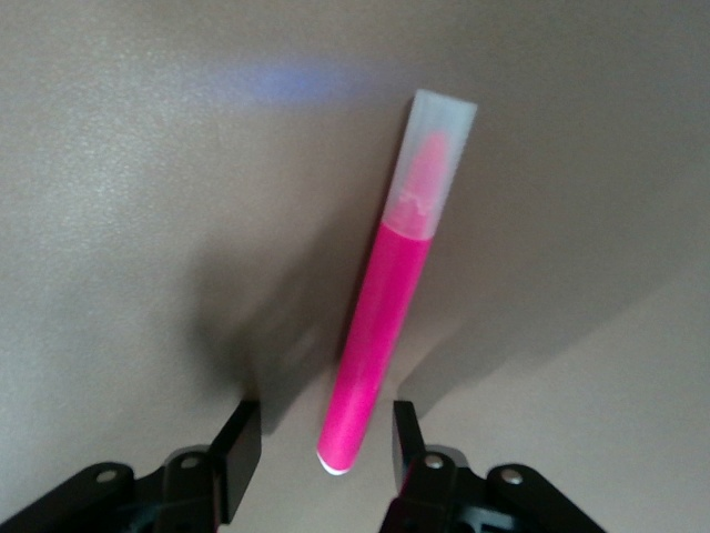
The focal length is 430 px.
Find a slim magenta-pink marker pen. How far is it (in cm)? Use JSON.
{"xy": [439, 122], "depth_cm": 10.8}
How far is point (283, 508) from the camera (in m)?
0.182
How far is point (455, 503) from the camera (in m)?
0.103
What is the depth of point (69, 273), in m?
0.124
